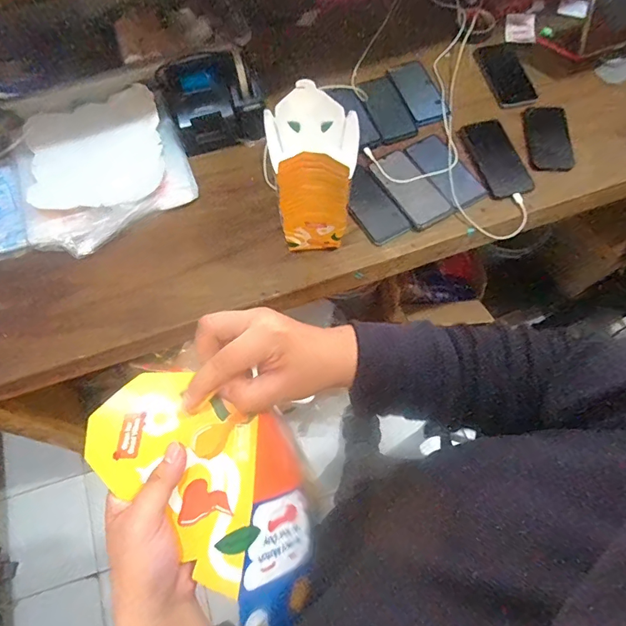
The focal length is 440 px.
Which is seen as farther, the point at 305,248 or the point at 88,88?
the point at 88,88

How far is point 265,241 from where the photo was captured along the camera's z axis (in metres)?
0.758

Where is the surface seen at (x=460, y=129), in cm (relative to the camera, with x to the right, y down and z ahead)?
(27.8, -35.0, 88.9)

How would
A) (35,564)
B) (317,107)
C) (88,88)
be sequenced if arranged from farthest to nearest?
(35,564) → (88,88) → (317,107)

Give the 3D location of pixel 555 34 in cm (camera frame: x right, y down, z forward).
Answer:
(49.8, -57.4, 98.4)

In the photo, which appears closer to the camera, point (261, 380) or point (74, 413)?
point (261, 380)

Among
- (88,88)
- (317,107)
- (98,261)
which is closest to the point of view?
(317,107)

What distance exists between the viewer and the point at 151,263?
73.9 cm

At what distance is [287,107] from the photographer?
628 millimetres

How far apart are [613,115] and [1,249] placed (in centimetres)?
119.8

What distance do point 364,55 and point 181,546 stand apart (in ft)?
3.101

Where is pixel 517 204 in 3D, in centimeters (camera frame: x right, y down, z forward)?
(35.1, -18.6, 80.2)

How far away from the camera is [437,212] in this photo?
2.617ft

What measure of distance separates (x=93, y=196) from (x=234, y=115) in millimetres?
292

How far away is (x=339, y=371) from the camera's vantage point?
336mm

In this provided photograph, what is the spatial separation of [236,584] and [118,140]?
0.788 m

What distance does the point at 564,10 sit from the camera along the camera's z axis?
96.0 centimetres

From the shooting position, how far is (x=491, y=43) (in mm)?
974

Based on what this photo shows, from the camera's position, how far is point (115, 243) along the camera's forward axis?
74.3cm

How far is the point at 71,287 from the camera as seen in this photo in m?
0.719

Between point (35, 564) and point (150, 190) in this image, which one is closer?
point (150, 190)

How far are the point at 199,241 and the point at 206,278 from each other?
6.7cm

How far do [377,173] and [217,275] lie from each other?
343 millimetres
